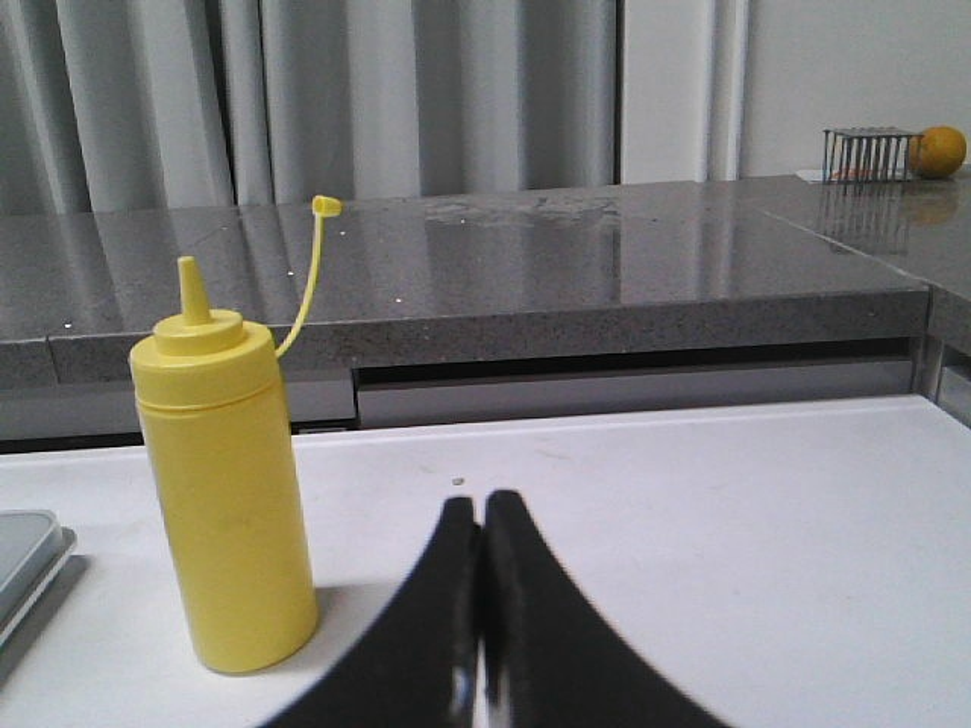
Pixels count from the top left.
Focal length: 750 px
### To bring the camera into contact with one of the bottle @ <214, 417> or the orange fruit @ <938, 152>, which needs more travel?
the orange fruit

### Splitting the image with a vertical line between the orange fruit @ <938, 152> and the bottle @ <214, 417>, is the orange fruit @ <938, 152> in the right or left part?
right

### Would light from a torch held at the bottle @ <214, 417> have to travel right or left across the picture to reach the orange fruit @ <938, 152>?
right

